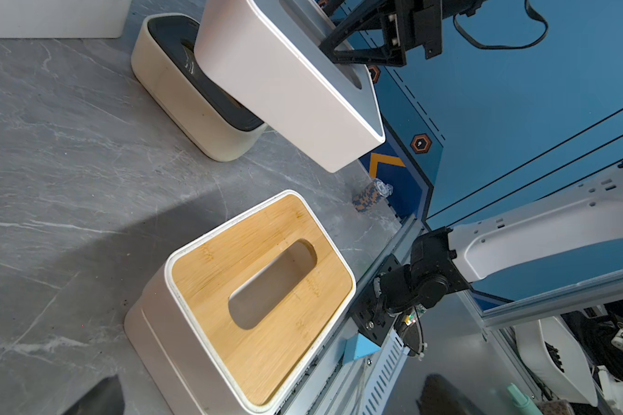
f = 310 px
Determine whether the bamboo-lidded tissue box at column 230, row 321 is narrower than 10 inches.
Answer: yes
